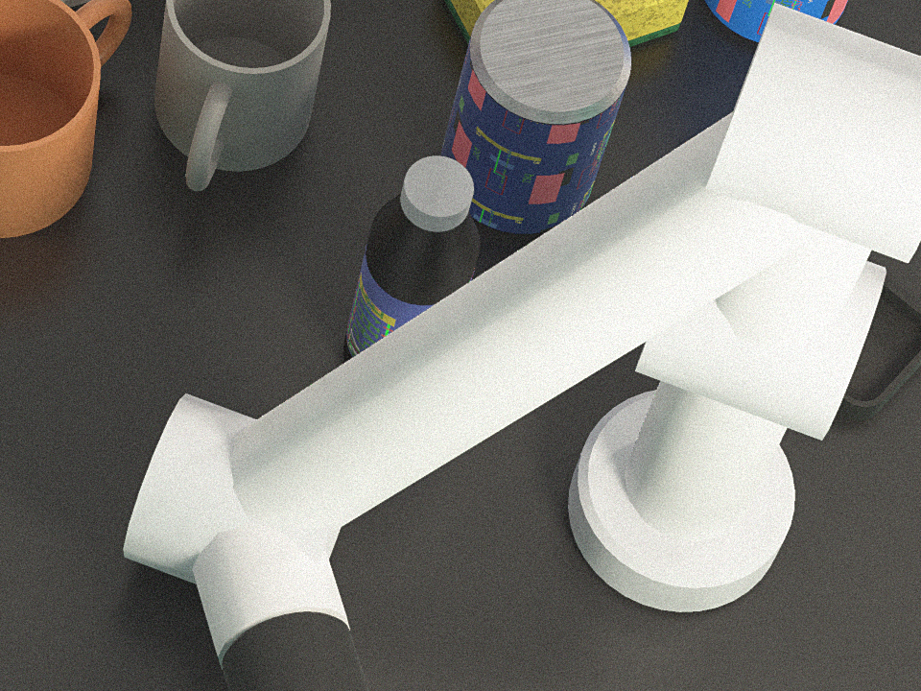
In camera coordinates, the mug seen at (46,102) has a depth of 1.76 m.
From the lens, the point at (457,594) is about 1.68 m away.
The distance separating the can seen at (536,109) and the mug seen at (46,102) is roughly 0.25 m.
